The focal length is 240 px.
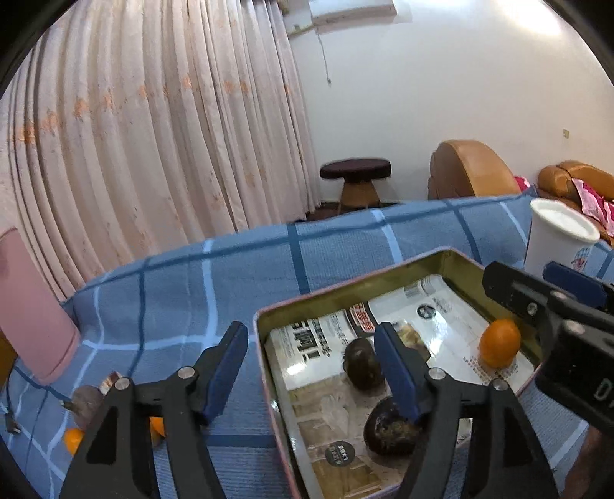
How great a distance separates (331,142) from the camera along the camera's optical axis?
2.24m

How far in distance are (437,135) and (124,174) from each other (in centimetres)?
245.5

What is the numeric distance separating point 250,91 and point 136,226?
1.25m

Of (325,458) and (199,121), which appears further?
(199,121)

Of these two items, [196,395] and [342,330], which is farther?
[342,330]

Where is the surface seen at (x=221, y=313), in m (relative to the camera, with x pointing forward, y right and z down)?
(0.240, -0.095, 0.053)

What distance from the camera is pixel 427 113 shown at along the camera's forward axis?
169.9 centimetres

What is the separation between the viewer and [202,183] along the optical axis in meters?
1.15

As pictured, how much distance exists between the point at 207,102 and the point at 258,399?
1.48m

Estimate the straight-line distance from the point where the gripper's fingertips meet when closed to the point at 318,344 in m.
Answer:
0.07

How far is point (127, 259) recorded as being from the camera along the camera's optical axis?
80.3 cm

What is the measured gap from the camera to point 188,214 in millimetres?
1130

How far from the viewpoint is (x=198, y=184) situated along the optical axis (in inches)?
45.68

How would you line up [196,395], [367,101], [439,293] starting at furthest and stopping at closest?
[367,101], [439,293], [196,395]

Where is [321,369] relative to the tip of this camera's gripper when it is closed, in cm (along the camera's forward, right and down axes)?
(4.3, 1.0, 4.8)

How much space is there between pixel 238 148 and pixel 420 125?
5.543 ft

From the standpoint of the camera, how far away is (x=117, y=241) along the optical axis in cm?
74.8

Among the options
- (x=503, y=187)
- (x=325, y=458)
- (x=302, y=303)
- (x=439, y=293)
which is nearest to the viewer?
(x=325, y=458)

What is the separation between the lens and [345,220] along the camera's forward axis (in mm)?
275

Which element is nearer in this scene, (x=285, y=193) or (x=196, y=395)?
(x=196, y=395)

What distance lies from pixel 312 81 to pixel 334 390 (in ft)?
8.55

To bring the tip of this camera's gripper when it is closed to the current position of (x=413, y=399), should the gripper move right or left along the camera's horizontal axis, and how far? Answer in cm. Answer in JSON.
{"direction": "right", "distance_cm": 3.5}

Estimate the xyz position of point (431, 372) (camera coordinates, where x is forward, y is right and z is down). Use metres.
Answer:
(0.072, 0.045, 0.040)

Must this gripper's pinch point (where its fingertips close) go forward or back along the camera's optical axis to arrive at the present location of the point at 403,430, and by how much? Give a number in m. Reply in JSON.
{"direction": "back", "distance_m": 0.032}

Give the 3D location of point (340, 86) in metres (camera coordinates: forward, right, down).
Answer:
(1.840, 0.308, -1.768)

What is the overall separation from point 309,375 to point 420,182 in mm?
2459

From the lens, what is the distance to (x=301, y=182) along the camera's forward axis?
2160 mm
